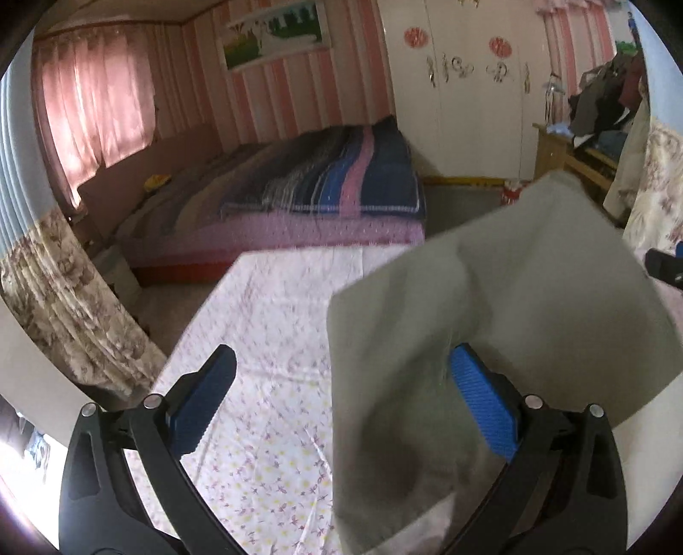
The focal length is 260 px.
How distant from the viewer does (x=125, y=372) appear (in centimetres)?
77.4

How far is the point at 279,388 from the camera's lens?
20.4cm

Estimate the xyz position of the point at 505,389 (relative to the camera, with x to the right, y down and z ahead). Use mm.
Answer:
(54, 38, 68)

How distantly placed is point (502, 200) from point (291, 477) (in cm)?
204.5

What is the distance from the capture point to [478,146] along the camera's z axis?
1.931m

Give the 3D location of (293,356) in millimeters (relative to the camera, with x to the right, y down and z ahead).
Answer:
(-44, 75, 230)

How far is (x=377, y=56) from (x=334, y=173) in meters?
1.956

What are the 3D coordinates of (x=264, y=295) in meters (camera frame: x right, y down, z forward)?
(-0.092, 0.026, 0.304)

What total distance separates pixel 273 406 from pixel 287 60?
3.148 meters

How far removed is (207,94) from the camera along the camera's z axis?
2.405 meters

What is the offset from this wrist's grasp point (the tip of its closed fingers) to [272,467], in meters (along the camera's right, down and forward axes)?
(-0.049, 0.106, 0.018)

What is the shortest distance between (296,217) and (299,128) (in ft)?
6.877

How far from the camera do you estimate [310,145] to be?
1.898 metres

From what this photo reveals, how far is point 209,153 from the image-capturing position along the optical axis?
266.6 cm

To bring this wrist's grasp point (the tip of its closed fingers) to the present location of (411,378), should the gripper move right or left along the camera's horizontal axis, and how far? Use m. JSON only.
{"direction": "right", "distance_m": 0.032}

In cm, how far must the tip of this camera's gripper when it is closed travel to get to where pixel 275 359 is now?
12.4

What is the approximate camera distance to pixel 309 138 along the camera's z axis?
2.224 metres

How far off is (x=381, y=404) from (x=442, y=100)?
239.7cm

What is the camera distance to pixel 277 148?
211.4 cm

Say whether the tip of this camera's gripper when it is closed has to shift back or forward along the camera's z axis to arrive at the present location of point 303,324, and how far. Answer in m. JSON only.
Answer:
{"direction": "forward", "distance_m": 0.127}

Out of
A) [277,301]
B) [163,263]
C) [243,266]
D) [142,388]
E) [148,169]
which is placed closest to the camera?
[277,301]

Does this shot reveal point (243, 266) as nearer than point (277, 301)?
No

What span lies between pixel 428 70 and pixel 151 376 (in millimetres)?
2774

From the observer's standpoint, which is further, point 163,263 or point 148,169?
point 148,169

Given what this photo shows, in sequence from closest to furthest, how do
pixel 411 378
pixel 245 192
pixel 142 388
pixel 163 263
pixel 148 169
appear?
pixel 411 378 < pixel 142 388 < pixel 245 192 < pixel 163 263 < pixel 148 169

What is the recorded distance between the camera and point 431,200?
6.586 feet

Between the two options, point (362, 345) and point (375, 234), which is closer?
point (362, 345)
